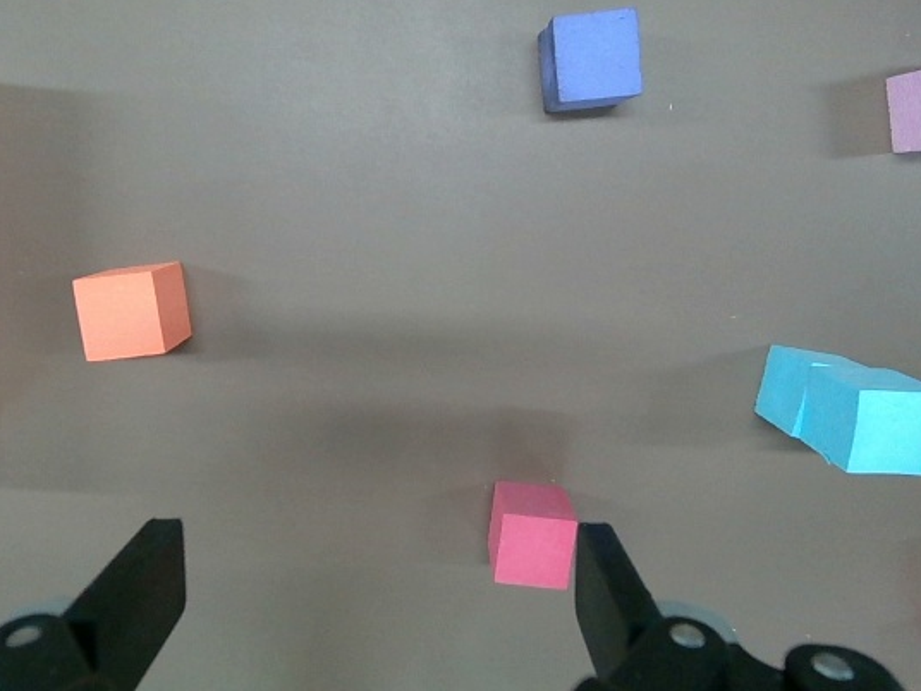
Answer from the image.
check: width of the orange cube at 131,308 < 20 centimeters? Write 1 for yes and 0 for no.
1
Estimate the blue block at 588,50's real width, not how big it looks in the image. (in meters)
~0.07 meters
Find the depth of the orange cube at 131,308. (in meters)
~0.49 meters
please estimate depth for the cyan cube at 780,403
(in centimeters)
~53 centimeters
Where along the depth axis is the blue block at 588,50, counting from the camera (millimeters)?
~462 millimeters
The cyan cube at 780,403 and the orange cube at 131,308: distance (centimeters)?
~51 centimeters
